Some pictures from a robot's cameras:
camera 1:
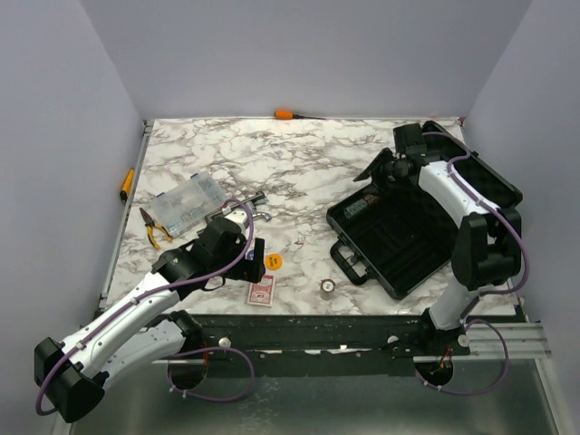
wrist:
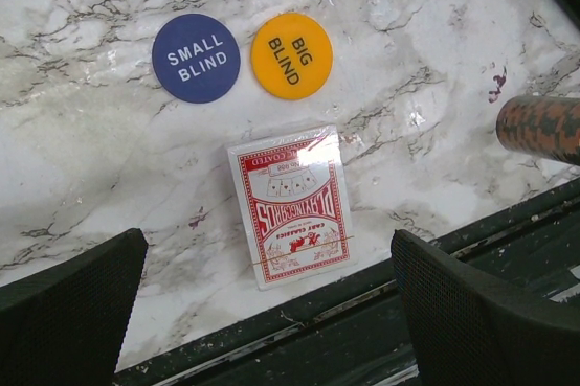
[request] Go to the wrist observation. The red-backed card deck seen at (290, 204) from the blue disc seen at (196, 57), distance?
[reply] 9.8 centimetres
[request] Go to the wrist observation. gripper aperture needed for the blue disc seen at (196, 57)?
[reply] 4.7 centimetres
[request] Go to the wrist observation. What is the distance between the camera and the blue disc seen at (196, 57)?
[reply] 22.6 centimetres
